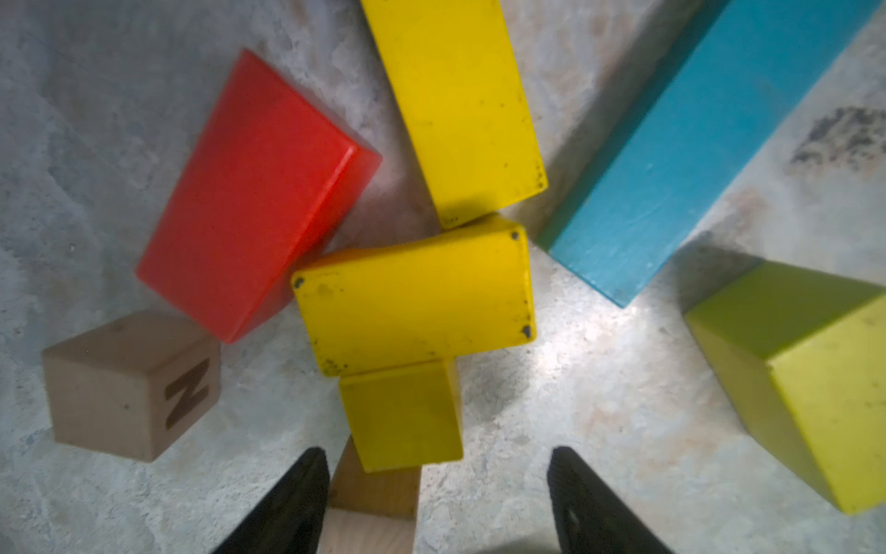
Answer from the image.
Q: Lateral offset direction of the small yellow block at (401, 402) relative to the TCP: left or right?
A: left
